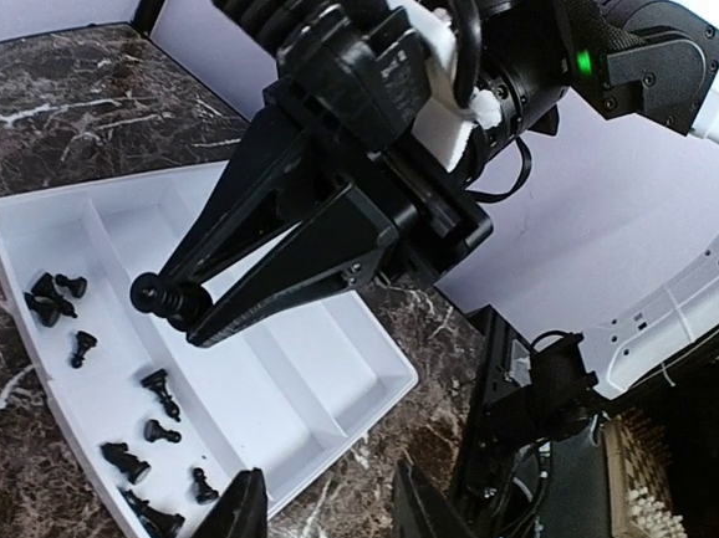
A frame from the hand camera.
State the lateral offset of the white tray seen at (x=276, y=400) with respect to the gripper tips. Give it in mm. 37 millimeters to the left
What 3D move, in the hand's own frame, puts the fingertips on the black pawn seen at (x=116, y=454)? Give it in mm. 127 millimeters to the left, 111 millimeters down, 91 millimeters forward
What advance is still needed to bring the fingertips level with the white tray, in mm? Approximately 185 millimeters
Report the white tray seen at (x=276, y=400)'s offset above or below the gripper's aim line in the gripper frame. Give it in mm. 143 millimeters down
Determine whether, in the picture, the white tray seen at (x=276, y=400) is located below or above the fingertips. Above
